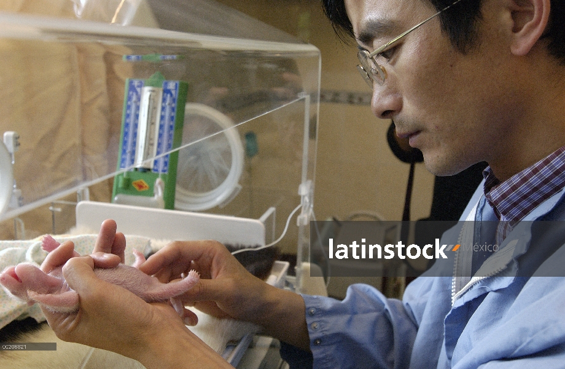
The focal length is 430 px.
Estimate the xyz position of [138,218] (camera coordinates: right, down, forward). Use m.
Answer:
(-0.37, 0.09, 1.09)

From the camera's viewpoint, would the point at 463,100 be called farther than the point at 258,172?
No

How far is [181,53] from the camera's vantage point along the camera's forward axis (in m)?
0.86

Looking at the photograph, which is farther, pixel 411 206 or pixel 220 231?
pixel 411 206

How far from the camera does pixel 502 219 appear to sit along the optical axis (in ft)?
2.56

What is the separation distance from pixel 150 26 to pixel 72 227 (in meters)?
0.51

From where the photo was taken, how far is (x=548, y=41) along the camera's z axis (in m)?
0.61

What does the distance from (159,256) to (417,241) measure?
65.2 inches

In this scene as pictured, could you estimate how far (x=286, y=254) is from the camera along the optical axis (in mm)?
1172

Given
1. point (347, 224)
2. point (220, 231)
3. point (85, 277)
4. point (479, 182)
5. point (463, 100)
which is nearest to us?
point (85, 277)

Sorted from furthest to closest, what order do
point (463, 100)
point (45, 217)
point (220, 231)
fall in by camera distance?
point (220, 231)
point (45, 217)
point (463, 100)

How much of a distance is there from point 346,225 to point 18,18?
2.12m

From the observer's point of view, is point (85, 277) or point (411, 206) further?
point (411, 206)

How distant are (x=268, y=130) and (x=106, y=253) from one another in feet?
2.19

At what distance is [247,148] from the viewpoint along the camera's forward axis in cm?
123

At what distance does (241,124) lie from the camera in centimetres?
111

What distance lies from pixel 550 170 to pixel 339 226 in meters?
1.91

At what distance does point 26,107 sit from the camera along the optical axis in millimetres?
773

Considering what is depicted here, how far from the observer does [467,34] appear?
24.3 inches

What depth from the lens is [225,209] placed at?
1.21 meters

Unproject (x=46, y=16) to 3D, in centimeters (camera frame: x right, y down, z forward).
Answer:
(-38, -27, 69)

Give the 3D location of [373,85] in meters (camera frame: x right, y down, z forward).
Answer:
(0.17, -0.18, 0.79)
